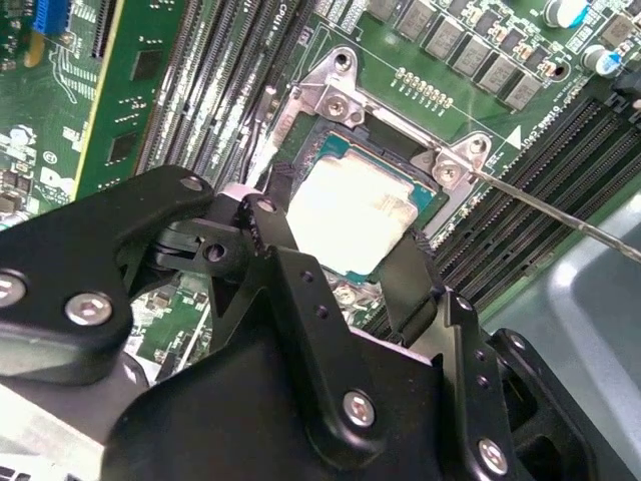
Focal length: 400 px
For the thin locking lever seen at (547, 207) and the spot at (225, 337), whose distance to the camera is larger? the thin locking lever seen at (547, 207)
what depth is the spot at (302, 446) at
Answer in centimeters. It's about 6.0 cm away.
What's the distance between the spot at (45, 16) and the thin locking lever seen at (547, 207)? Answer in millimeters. It's about 180 mm.
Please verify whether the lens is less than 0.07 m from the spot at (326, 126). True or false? False.
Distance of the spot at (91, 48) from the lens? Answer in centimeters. Looks like 13.2 cm.
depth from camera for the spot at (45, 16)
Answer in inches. I'd say 4.6 in.
